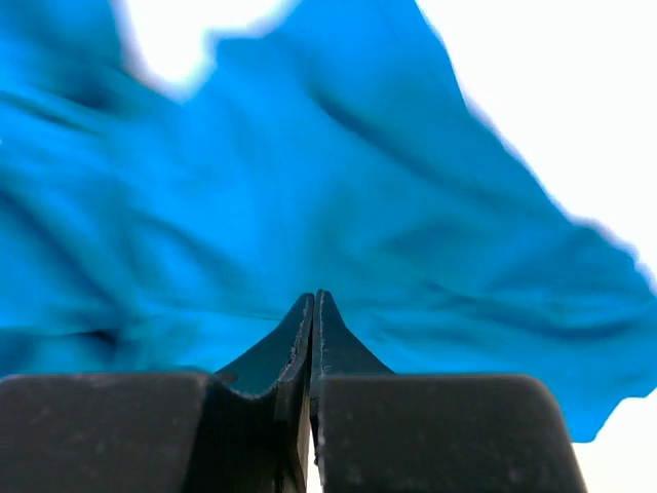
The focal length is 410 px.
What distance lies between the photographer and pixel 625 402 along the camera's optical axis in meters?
0.193

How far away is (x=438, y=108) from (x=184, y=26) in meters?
0.118

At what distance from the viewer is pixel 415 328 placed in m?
0.200

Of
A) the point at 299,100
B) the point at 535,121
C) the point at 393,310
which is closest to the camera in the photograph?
the point at 535,121

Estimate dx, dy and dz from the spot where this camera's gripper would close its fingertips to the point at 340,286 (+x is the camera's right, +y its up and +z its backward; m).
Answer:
(0.010, 0.001, -0.052)

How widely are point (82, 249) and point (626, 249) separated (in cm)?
25.8

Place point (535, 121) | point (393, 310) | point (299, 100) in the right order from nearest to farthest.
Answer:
point (535, 121) → point (299, 100) → point (393, 310)

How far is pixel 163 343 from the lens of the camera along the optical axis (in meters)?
0.230

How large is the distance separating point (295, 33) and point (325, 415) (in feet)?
0.557

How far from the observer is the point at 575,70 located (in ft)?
0.479

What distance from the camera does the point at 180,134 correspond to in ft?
0.644

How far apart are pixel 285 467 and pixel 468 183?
0.141 meters

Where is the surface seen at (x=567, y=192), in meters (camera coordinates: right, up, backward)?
(0.096, 0.023, -0.164)

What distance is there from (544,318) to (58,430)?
0.195 meters

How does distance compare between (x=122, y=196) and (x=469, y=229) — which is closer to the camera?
(x=469, y=229)

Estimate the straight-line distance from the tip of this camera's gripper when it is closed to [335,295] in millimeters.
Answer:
54

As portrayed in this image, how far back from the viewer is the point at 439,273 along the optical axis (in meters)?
0.189

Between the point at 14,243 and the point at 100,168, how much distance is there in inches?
2.44

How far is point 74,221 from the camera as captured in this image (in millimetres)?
208

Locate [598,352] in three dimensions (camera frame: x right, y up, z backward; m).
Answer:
(0.123, -0.047, -0.184)

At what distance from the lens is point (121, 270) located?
0.218 metres

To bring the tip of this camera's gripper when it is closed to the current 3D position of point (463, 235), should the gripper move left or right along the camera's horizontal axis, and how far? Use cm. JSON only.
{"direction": "right", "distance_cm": 6.5}

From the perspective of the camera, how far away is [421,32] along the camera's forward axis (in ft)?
0.506

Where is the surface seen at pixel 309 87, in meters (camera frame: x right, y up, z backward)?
(-0.009, 0.070, -0.174)

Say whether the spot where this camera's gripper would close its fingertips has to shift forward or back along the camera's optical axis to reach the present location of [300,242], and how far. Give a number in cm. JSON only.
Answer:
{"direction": "forward", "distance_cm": 4.9}

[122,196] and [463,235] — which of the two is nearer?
[463,235]
